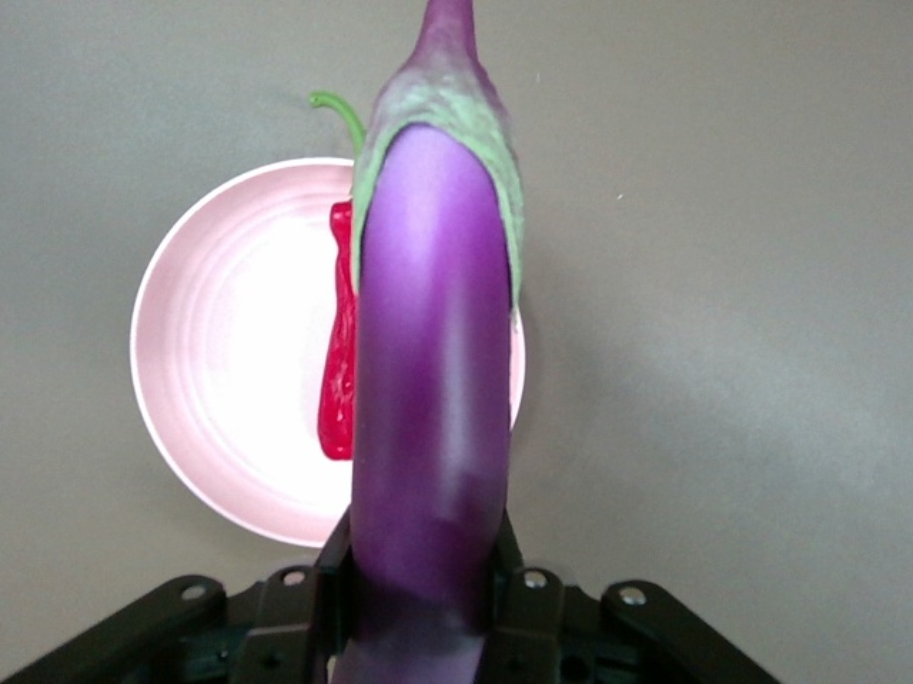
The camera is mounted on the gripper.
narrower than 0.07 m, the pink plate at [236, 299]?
no

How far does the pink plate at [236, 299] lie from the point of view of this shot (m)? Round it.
0.29 m

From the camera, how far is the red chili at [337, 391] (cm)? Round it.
28 cm

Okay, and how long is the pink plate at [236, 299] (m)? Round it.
0.18 m

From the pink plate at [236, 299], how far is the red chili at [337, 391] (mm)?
73 mm

